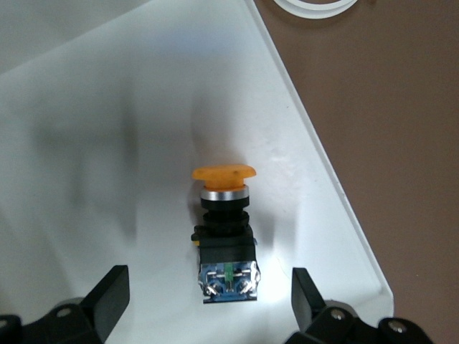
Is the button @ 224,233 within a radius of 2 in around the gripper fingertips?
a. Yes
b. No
a

